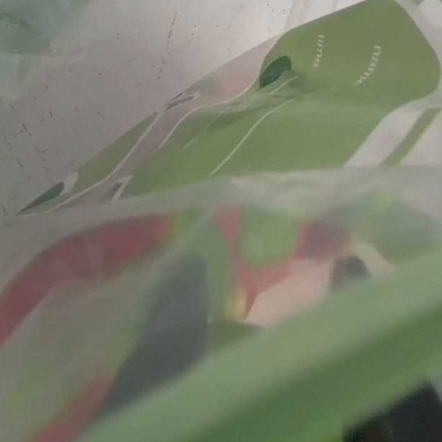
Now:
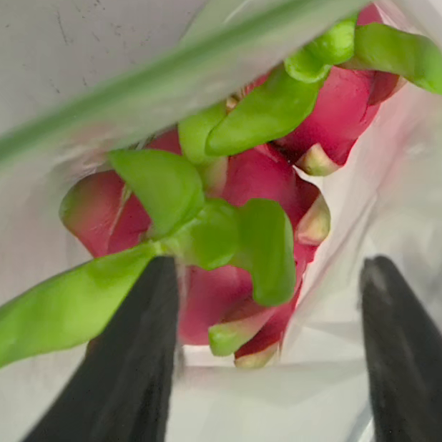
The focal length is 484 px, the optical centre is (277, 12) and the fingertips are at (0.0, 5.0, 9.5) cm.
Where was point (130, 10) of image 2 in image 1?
[56, 135]
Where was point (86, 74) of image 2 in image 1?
[7, 200]
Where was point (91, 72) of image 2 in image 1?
[11, 198]
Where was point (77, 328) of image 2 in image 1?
out of view
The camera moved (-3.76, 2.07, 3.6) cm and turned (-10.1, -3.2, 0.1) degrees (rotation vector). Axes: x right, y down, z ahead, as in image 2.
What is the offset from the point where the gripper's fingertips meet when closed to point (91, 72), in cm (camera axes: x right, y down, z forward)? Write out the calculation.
In image 1: (11, 198)
Lens distortion: small
With the camera's turn undone = (11, 198) rotated by (10.1, 3.2, -0.1) degrees = (57, 102)
Parallax in x = 57 − 91 = -34 px
Pixels from centre = 57 − 277 = -220 px
Depth = (focal length × move right − pixels from centre × move ahead) / parallax = (484 × (-3.76) − (-220) × 3.6) / (-34) = (-1819.84 − (-792)) / (-34) = -1027.84 / (-34) = 30.2 cm
Right of the camera ≈ -11.6 cm
Down from the camera ≈ 3.5 cm
Offset = (right, down, depth) − fingertips = (-11.6, 3.5, 30.2) − (0.0, 5.0, 9.5) = (-11.6, -1.5, 20.7) cm
Would the fingertips close on that exact spot? no
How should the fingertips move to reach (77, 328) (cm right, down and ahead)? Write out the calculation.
In image 1: out of view, so can't triangulate
Estimated depth ≈ 13.7 cm
Right of the camera ≈ -5.7 cm
Down from the camera ≈ 8.4 cm
Offset = (right, down, depth) − fingertips = (-5.7, 8.4, 13.7) − (0.0, 5.0, 9.5) = (-5.7, 3.4, 4.2) cm
Would the fingertips close on that exact spot? no
